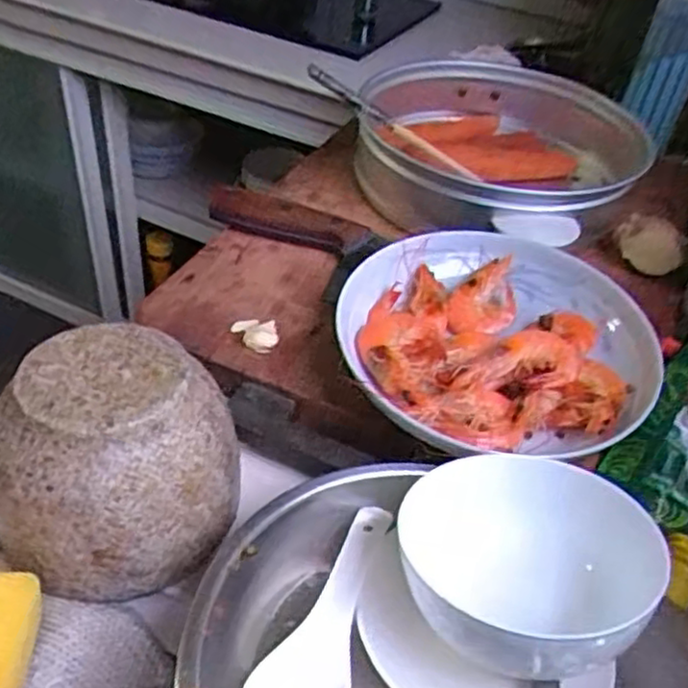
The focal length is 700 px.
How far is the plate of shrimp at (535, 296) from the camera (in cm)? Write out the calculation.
Edge pixels: (338, 344), (660, 344)
Actual size ~ 20.3 cm
Size in pixels = 660 - 338 = 322 px
Distance from the camera = focal length * actual size / size in pixels = 700 * 20.3 / 322 = 44.1 cm
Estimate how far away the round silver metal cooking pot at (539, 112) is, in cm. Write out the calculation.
Edge pixels: (355, 144), (655, 153)
Actual size ~ 26.6 cm
Size in pixels = sqrt((655 - 355)**2 + (153 - 144)**2) = 300 px
Distance from the camera = focal length * actual size / size in pixels = 700 * 26.6 / 300 = 62.1 cm
